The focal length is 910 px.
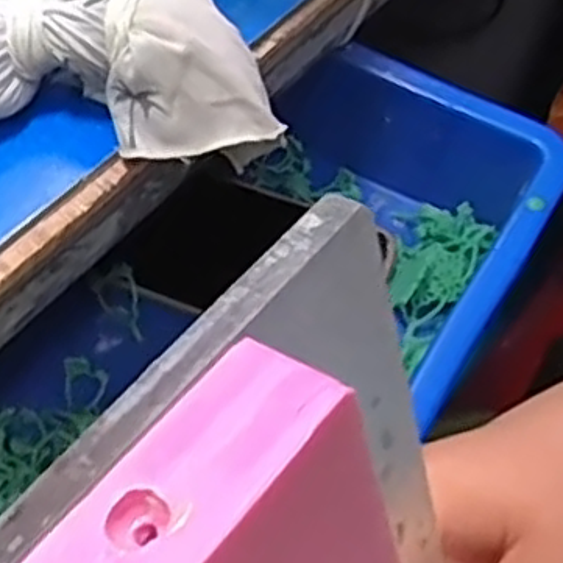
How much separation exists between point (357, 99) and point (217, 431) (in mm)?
335

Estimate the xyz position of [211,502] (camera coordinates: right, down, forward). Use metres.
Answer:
(-0.010, 0.029, 0.127)

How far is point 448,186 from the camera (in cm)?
46.0

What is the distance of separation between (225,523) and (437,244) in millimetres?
334

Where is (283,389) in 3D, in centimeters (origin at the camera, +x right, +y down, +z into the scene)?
(0.0, 1.5, 13.6)

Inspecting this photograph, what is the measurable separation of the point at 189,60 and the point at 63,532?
20.1 centimetres

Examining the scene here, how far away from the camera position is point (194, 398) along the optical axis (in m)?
0.138

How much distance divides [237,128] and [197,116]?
1.5cm

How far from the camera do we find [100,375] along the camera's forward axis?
410 millimetres

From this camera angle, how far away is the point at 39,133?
31.4 cm

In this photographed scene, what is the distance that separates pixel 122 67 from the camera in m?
0.295

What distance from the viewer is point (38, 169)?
30.9 cm

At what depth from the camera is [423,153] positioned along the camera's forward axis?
452mm

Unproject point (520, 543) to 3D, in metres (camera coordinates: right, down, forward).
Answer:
(0.056, 0.062, 0.249)

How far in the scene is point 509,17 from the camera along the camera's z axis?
1086 mm

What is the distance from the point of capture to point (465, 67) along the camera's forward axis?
3.829 ft

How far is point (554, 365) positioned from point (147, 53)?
315 millimetres

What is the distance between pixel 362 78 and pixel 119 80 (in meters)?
0.168
